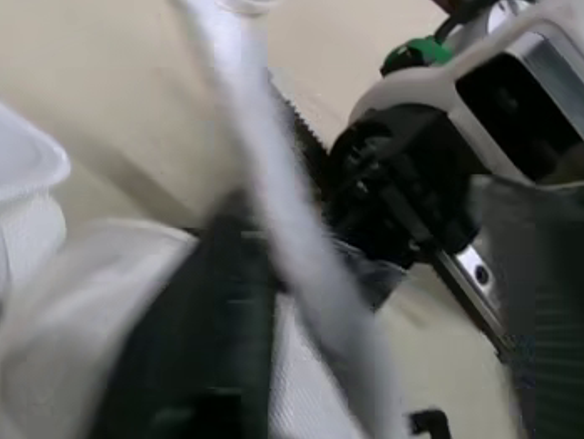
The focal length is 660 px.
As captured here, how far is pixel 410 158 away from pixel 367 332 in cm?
10.9

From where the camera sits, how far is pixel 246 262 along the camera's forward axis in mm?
73

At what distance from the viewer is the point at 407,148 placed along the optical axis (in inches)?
7.41

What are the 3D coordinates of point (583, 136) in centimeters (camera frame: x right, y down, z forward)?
(7.5, -2.1, 16.6)

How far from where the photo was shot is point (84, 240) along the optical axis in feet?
0.456

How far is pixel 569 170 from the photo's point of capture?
173 mm

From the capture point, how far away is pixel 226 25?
71mm

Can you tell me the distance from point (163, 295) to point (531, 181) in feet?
0.463

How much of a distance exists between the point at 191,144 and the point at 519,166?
4.95 inches

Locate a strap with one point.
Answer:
[261, 149]

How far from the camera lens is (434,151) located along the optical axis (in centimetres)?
18.9

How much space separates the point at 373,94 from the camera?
220mm

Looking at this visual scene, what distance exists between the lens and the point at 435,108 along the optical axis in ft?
0.638

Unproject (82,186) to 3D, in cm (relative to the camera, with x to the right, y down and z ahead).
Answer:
(-6.5, -1.0, 21.1)

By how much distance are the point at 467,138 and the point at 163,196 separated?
0.342ft
